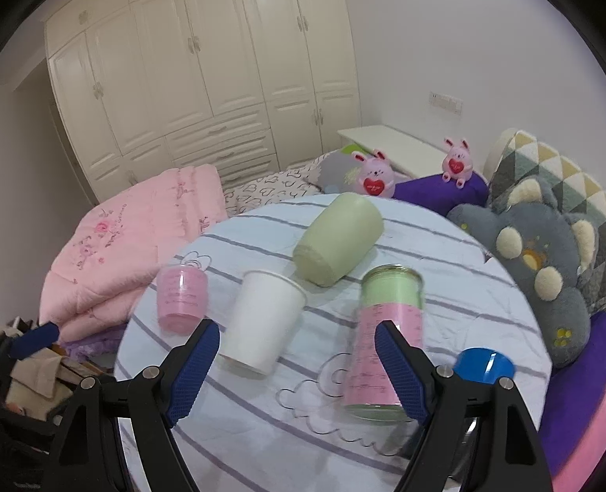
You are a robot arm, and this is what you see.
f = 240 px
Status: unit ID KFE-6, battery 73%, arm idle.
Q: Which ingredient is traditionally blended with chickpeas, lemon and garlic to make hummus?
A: Tahini
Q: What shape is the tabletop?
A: Round
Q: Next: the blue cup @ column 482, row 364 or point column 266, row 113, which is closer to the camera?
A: The blue cup @ column 482, row 364.
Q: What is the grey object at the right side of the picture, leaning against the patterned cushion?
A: It is a grey stuffed toy animal.
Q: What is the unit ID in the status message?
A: KFE-6
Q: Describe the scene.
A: A table with a striped white cover stands in a bedroom, with several cups and cylindrical containers on it. Behind it are pink bedding, tall white cupboards and some plush toys. Two dark gripper fingers with blue pads reach in from the bottom of the picture.
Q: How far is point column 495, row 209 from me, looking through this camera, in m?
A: 0.633 m.
